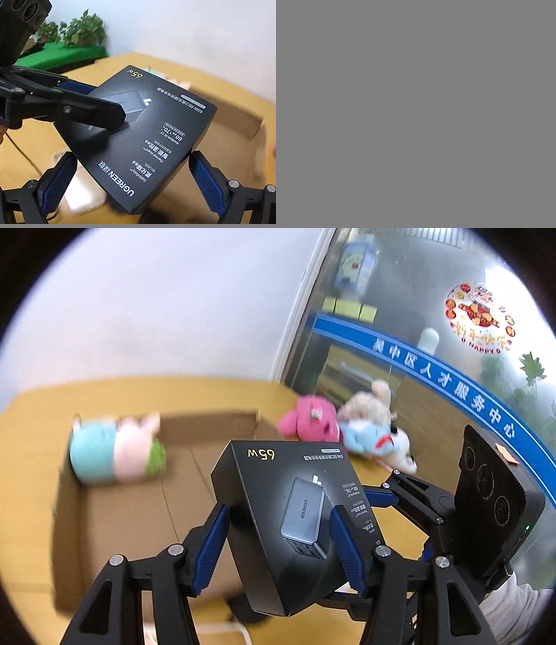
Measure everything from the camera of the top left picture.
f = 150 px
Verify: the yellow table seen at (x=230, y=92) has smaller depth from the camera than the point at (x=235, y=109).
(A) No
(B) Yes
A

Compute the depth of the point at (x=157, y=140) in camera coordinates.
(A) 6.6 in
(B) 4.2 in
B

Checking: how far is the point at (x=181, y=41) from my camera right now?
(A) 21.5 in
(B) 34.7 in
B

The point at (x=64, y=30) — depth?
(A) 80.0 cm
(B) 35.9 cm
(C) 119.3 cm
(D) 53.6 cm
C

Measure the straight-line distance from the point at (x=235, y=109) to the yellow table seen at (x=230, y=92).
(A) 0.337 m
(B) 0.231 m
A

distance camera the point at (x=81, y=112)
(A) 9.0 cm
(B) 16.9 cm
A

